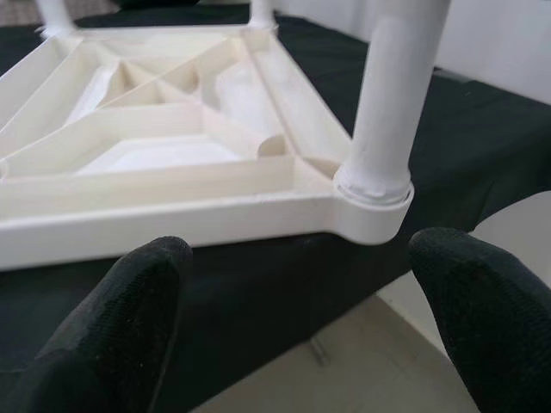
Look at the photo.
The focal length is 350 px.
Is the point at (294,232) nearer to the camera than the point at (120,317), or the other way round?
point at (120,317)
Estimate depth: the point at (400,21). (Unit: inches) Leave out the unit.
7.3
The point at (351,219) is how far from the camera? (Unit: inches) Leave out the unit.
10.3
Tell me the distance between the camera and the point at (168,290). (Unit: inches) Leave out the unit.
3.2
Which is nearest the camera out of the point at (318,367) and the point at (511,89)?
point at (511,89)
Give an estimate of the distance between the point at (318,367) and the point at (511,89). (Unit: inches) Leave out the unit.
27.8
